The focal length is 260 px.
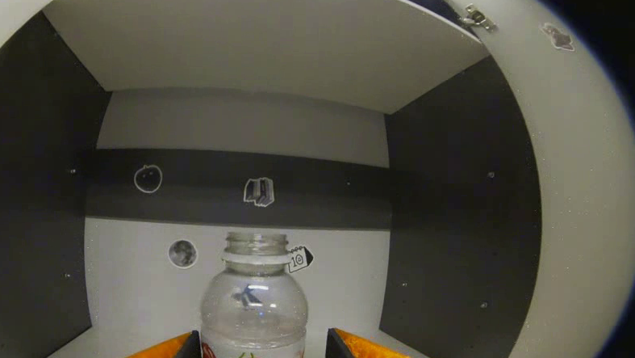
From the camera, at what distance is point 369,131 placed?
0.432 metres

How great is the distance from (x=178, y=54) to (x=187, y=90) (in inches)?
3.55

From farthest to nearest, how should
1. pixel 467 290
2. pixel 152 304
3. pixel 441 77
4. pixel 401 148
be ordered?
pixel 401 148, pixel 441 77, pixel 152 304, pixel 467 290

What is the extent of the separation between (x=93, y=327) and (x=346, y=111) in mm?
560

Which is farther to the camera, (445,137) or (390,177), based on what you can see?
(390,177)

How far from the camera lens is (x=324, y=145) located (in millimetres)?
394

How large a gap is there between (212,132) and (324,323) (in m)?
0.360

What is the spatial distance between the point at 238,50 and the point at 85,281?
1.323 ft

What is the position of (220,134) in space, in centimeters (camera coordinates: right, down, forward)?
(-13.1, -7.4, 34.2)

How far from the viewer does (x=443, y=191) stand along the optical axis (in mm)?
304

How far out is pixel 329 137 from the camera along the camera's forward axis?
400 mm

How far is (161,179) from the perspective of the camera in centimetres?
30.1

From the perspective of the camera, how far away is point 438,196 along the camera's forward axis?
31.1cm

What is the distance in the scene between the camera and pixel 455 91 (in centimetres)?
28.6

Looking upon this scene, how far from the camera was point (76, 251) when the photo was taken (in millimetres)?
215

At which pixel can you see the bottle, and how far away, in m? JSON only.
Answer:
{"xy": [252, 345], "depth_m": 0.091}

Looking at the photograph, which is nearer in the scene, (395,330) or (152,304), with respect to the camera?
(152,304)

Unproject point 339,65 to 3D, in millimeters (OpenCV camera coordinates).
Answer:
(34, -168, 312)
